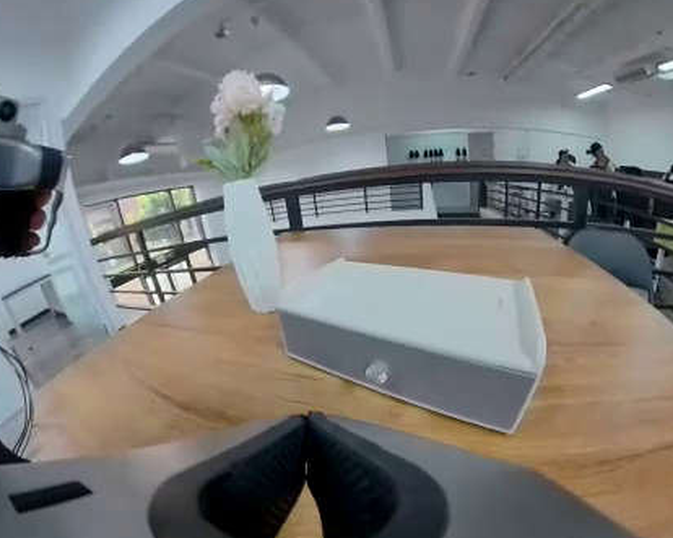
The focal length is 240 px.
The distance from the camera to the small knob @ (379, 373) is 8.3 in.
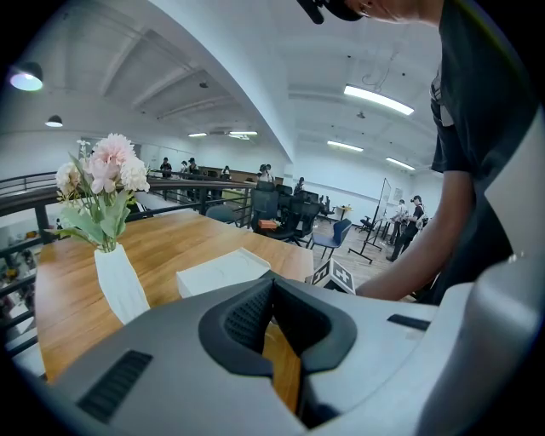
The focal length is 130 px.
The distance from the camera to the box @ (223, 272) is 13.7 in.
